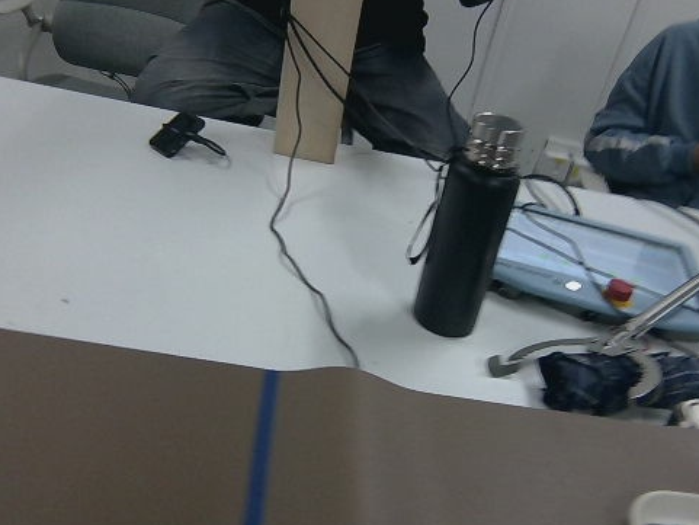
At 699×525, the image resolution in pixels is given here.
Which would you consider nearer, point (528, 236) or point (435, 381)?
point (435, 381)

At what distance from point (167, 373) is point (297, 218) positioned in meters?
0.429

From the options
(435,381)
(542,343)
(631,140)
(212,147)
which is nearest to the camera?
(435,381)

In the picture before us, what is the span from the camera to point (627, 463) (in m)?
0.432

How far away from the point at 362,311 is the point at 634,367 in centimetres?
26.7

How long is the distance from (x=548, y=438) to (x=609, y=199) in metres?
0.738

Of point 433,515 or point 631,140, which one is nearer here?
point 433,515

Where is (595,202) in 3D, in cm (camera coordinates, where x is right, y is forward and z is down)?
(38.8, 106.0, -9.4)

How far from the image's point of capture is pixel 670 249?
902mm

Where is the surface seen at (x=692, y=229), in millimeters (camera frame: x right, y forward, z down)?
(535, 1040, -52)

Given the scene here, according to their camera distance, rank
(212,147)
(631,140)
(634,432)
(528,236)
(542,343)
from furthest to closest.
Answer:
(631,140), (212,147), (528,236), (542,343), (634,432)

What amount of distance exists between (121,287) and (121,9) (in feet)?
4.773

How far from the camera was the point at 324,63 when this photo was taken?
876 mm

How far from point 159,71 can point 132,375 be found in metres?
0.870

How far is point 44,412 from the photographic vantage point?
0.385 meters

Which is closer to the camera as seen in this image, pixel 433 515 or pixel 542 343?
pixel 433 515

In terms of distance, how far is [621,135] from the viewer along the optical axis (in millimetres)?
1492

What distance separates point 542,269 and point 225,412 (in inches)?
19.63

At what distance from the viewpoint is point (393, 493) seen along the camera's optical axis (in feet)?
1.244

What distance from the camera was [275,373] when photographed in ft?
1.462

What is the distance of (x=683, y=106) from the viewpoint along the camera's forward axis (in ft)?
4.782

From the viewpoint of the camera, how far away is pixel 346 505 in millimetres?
367

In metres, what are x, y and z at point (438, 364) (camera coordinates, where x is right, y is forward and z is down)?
(0.085, 0.646, 0.098)
